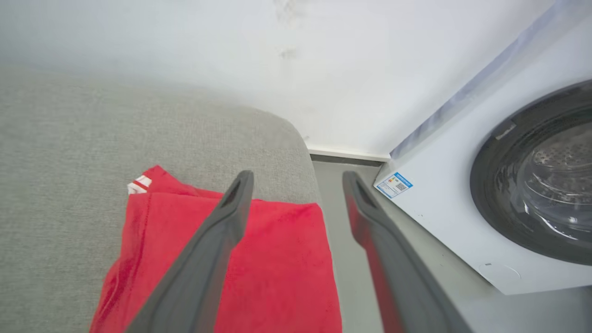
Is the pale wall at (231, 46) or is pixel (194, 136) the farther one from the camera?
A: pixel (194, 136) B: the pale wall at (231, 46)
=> B: the pale wall at (231, 46)
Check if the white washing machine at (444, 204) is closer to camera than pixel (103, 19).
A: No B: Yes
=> A: No
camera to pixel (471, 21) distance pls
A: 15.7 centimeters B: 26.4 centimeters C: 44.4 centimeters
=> C: 44.4 centimeters
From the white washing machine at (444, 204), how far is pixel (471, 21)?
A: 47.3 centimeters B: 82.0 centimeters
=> A: 47.3 centimeters
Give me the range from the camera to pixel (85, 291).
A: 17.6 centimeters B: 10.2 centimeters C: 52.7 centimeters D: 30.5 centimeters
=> A: 17.6 centimeters
